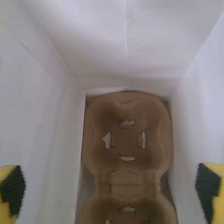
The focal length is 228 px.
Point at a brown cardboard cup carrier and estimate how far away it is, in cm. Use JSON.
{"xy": [127, 147], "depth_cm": 28.5}
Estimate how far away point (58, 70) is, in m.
0.20
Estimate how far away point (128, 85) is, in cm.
24.8
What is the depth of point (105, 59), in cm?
19.4
